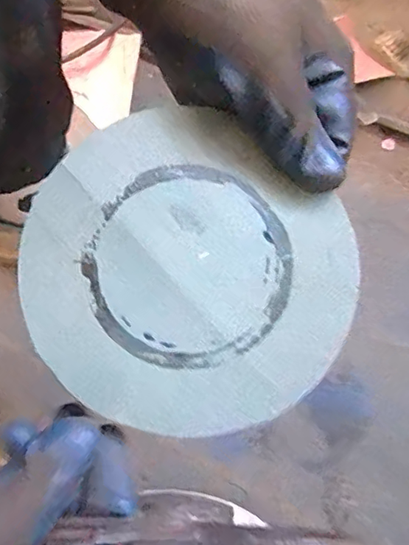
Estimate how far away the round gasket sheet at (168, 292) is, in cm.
24.4
